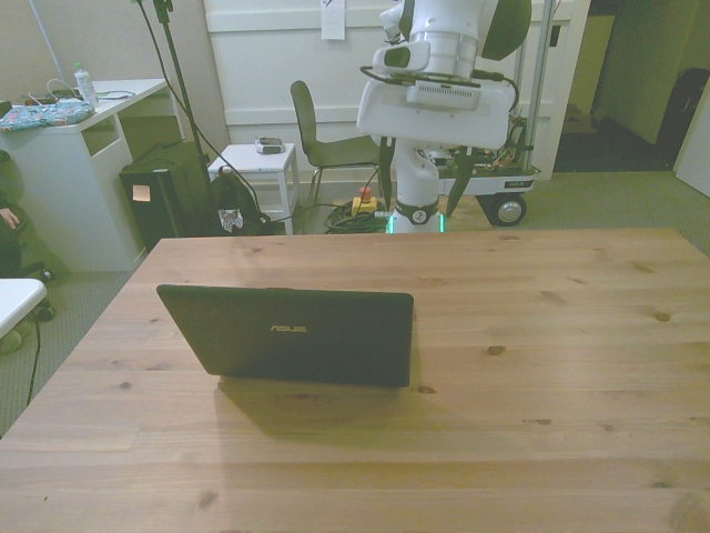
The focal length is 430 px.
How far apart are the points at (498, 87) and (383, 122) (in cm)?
15.8
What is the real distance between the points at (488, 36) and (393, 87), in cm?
16.8
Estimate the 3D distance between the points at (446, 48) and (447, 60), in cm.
1.4
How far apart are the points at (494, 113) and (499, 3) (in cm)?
15.4
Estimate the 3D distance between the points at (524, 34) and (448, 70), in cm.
17.0
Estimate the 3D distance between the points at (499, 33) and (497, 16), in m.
0.022
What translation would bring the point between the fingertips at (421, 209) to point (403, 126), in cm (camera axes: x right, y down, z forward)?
-3.1, -10.3, -5.0
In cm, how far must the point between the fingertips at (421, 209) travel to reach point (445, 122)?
12.2
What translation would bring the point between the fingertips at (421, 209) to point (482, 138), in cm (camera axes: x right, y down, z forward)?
7.4, -8.8, -4.8
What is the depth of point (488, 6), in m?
0.584
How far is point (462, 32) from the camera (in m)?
0.521
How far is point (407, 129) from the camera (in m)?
0.576
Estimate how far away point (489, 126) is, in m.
0.573
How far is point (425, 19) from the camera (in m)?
0.531
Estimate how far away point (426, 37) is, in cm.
52.9
